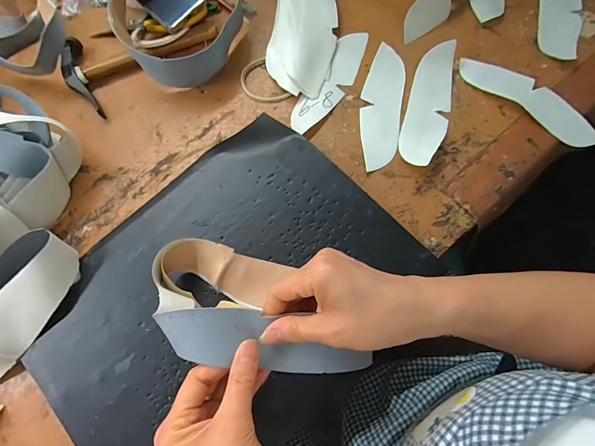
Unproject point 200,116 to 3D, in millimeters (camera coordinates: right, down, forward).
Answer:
(-141, -155, 470)

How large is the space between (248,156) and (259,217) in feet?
0.28

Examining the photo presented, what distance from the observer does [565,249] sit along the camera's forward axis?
948 millimetres

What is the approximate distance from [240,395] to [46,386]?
10.66 inches

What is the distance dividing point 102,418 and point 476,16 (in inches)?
27.68

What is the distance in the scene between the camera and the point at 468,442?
0.671 feet

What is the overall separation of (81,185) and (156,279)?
0.724ft

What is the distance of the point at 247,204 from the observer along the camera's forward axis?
1.317 feet

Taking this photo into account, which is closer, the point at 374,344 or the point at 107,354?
the point at 374,344

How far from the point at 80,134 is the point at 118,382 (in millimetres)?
345

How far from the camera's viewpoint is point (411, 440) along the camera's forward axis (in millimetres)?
298

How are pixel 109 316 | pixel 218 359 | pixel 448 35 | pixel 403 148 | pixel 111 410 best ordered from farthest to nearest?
pixel 448 35
pixel 403 148
pixel 109 316
pixel 111 410
pixel 218 359

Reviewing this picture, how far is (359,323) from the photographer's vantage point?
0.23 metres

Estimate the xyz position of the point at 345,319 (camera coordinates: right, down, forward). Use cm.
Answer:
(3.4, 6.8, 23.1)

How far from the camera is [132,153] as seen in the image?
1.495 feet

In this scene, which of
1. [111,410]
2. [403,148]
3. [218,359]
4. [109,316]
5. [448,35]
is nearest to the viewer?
[218,359]

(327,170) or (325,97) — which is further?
(325,97)

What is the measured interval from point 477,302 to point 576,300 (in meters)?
0.10

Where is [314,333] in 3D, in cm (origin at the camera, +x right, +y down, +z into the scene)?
(1.2, 8.2, 24.1)

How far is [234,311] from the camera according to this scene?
0.26 m

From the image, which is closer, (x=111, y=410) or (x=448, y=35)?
(x=111, y=410)

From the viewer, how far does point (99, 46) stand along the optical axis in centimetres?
52.5

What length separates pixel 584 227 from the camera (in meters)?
0.94
